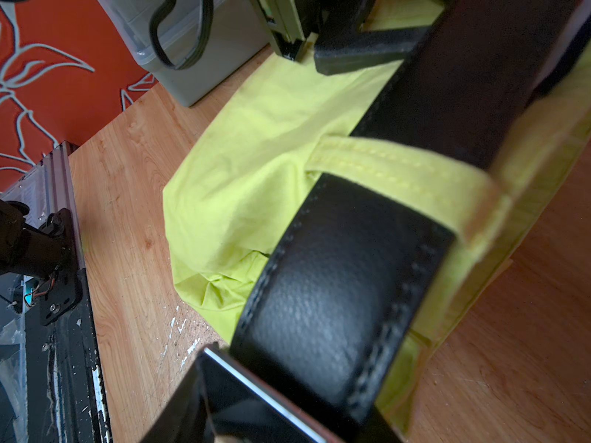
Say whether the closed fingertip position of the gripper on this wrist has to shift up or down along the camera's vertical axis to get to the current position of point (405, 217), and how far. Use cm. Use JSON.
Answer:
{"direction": "up", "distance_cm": 5.0}

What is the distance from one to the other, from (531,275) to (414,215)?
26.0 cm

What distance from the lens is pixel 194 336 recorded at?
0.297m

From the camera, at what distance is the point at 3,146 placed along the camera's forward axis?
0.479m

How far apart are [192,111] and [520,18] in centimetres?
49.5

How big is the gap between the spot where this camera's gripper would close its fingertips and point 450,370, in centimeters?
21.0

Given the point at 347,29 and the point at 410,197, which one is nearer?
the point at 410,197

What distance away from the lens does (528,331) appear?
232 mm

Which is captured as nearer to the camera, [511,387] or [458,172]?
[458,172]

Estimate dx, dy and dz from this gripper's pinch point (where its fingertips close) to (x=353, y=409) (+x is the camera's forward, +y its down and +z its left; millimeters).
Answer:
(-35, -8, -23)

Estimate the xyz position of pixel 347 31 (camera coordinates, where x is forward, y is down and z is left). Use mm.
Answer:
(128, -90, -25)

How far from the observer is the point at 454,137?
0.070 metres

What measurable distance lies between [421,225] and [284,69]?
4.07 inches

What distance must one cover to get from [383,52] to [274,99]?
0.054 meters

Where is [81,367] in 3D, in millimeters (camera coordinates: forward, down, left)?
(316, 188, 296)

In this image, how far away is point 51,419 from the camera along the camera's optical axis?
11.66 inches

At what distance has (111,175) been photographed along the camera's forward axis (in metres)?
0.455

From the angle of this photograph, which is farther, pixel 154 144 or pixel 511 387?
pixel 154 144

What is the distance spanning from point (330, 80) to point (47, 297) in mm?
519

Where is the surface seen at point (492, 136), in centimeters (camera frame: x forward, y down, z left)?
(6.8, -2.0, -4.9)

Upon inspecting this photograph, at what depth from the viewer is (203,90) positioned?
454mm

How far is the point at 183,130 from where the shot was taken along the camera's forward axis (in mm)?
451

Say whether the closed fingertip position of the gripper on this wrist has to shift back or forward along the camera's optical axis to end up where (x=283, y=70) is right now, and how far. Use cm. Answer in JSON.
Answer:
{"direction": "forward", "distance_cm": 3.1}

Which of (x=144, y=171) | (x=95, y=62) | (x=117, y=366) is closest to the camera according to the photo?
(x=117, y=366)

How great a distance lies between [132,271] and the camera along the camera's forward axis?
1.168 feet

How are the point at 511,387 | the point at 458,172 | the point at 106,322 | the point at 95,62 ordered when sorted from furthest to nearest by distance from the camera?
the point at 95,62, the point at 106,322, the point at 511,387, the point at 458,172

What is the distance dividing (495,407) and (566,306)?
3.91 inches
